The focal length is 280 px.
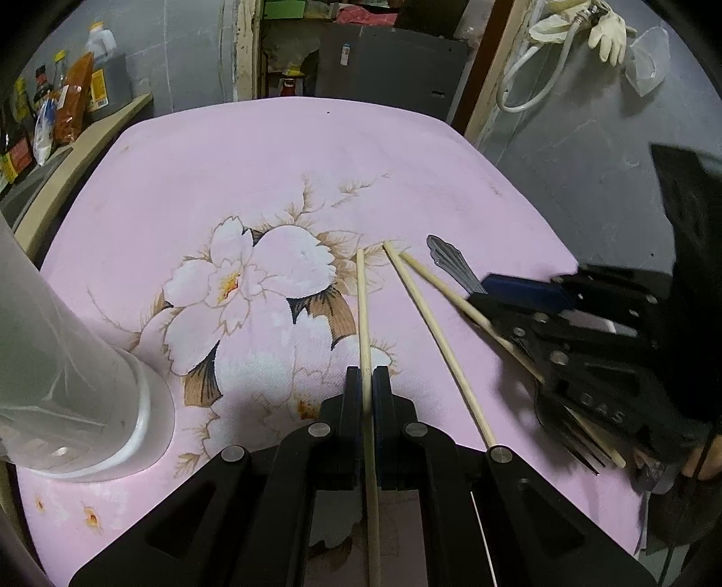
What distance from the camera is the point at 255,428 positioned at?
0.100m

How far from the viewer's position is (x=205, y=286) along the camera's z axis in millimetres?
131

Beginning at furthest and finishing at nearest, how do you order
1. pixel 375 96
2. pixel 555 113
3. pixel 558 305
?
pixel 375 96 > pixel 555 113 > pixel 558 305

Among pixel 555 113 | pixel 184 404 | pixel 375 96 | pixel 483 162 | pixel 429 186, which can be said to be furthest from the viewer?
pixel 375 96

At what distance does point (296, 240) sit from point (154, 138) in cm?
24.7

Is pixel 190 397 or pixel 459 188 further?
pixel 459 188

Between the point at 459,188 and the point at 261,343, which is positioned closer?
the point at 261,343

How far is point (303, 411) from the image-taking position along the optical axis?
108 mm

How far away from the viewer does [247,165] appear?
188 mm

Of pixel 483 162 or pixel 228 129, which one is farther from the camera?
pixel 483 162

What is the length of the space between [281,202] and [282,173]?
0.036m

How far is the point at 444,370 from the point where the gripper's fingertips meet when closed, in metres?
0.042

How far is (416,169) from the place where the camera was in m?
0.225

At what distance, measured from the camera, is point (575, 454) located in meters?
0.109

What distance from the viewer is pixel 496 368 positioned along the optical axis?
13.6 centimetres

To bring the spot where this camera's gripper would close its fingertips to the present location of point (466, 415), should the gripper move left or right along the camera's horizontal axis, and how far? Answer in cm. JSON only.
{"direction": "right", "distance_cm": 5.1}

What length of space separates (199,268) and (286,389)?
8.5 cm

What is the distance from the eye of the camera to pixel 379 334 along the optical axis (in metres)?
0.138

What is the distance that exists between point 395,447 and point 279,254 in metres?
0.117

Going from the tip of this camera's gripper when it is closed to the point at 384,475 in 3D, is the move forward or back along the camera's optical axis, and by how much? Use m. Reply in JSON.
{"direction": "back", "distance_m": 0.065}

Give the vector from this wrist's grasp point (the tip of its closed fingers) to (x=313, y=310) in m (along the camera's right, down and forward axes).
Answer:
(-0.024, -0.032, 0.005)

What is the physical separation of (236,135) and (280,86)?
150.2cm

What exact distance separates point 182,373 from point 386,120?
32.5cm

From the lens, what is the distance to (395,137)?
0.829 ft

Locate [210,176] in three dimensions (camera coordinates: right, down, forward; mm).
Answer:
(-119, -100, 176)

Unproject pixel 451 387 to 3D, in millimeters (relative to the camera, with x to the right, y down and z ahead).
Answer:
(44, 41, 128)

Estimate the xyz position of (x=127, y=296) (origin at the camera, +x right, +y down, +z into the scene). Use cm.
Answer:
(-13.8, -0.5, 11.9)
